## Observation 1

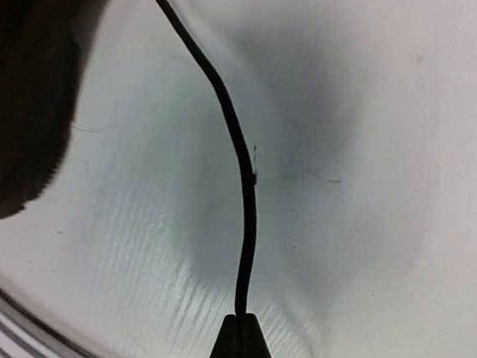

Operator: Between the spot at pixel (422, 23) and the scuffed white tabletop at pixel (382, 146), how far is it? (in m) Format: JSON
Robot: {"result_m": 0.076}
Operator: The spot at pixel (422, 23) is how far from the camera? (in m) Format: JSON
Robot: {"result_m": 0.119}
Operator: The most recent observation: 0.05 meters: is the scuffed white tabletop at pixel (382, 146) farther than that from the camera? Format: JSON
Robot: {"result": true}
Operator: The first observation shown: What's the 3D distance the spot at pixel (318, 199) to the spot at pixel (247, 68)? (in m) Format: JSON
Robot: {"result_m": 0.070}
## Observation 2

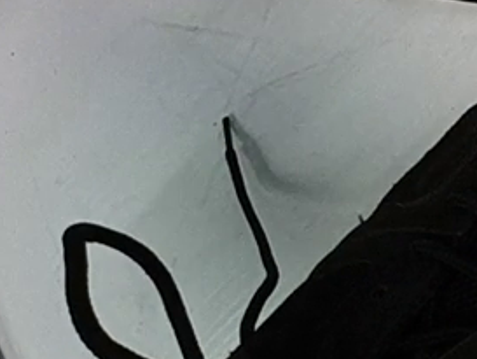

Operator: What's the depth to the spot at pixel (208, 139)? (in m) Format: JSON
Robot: {"result_m": 0.276}
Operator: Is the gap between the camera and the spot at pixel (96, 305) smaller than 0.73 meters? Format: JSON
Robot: {"result": true}
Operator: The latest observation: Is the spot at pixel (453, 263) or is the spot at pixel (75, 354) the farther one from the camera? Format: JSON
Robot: {"result": "spot at pixel (75, 354)"}
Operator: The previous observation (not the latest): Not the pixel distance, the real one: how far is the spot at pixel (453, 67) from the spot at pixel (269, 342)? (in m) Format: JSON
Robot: {"result_m": 0.183}
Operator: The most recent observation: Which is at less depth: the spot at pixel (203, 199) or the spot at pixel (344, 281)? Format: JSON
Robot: {"result": "spot at pixel (344, 281)"}
